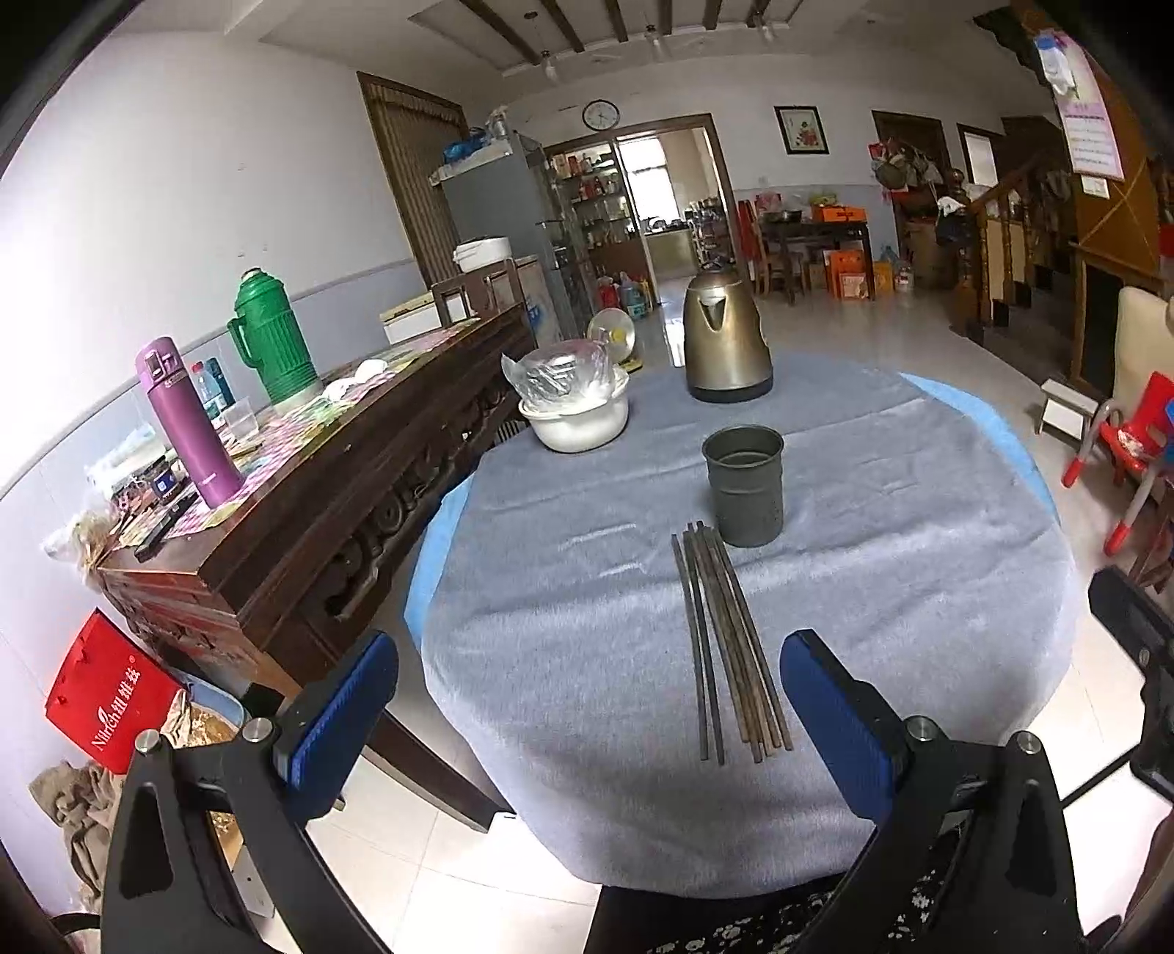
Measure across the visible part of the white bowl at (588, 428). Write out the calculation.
Real size ≈ 13.9 cm
Edge pixels: (536, 434), (627, 400)
Size in the image = √((627 − 536)² + (434 − 400)²) = 97 px
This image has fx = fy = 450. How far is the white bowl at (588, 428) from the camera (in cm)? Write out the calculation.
Depth = focal length × real size ÷ size in the image = 450 × 13.9 ÷ 97 = 64.5 cm
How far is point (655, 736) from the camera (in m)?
0.27
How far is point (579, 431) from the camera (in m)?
0.61
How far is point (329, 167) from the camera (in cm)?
152.3
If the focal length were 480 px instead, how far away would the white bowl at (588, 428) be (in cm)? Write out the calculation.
Depth = focal length × real size ÷ size in the image = 480 × 13.9 ÷ 97 = 68.8 cm
